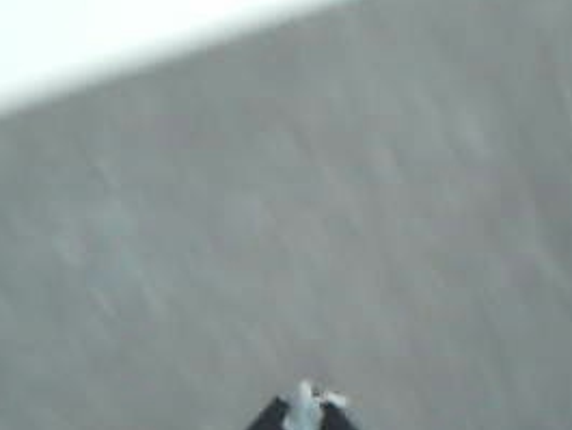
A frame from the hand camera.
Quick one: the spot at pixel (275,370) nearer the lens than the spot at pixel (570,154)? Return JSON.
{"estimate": true}

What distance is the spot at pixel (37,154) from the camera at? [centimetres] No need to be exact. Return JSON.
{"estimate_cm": 67}

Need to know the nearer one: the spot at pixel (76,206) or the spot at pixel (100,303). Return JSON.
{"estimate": "spot at pixel (100,303)"}

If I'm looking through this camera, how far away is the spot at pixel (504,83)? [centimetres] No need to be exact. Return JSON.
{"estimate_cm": 55}

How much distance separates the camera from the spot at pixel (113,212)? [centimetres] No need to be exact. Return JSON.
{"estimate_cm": 56}

